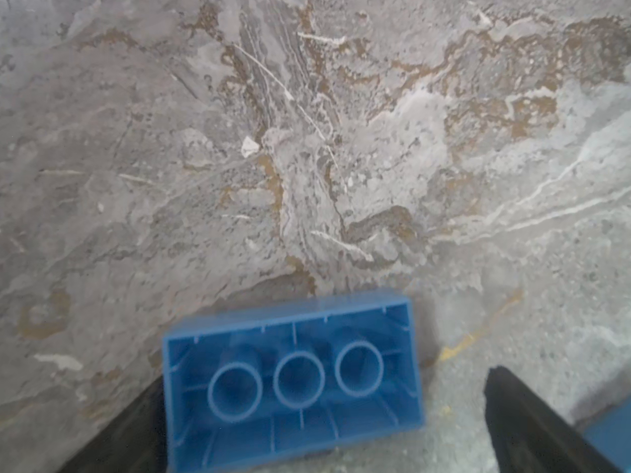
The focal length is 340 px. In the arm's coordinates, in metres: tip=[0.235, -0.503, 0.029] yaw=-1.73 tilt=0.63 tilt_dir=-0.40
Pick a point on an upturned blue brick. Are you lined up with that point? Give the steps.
Upturned blue brick: pixel (293, 382)
Where the gripper would land, going straight down: (334, 384)
Offset right in the picture ~ -0.012 m
Offset up in the picture ~ 0.003 m
Picture right, in the arm's axes = (cos(yaw), sin(yaw)) = (cos(-1.73), sin(-1.73)) = (-0.159, -0.987)
Picture up, in the arm's axes = (-sin(yaw), cos(yaw)) = (0.987, -0.159)
Move = offset right * picture right + offset up * picture up = -0.012 * (-0.159, -0.987) + 0.003 * (0.987, -0.159) = (0.005, 0.011) m
Target = tip + move = (0.235, -0.503) + (0.005, 0.011) = (0.240, -0.492) m
Length of the move = sqrt(0.005**2 + 0.011**2) = 0.012 m
Lined up (within 0.02 m)? 0.012 < 0.02, so yes
